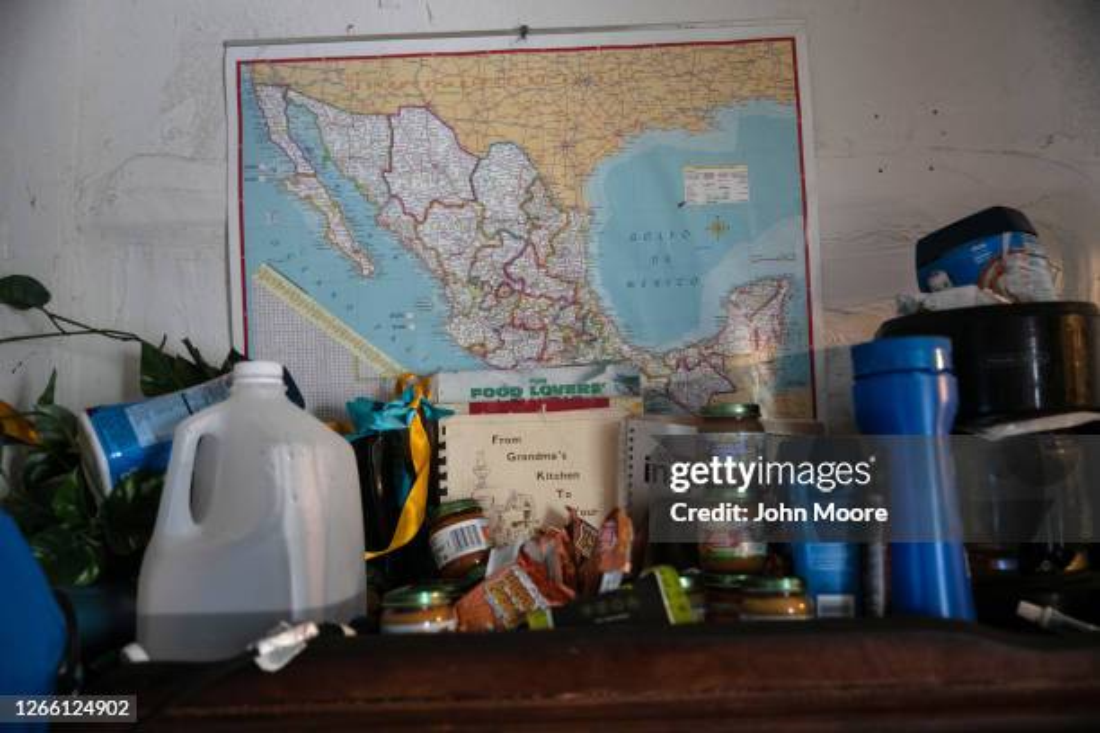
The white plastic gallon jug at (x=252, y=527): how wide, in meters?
0.183 m
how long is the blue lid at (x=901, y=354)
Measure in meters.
0.084 m
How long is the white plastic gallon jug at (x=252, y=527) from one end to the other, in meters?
0.257 m
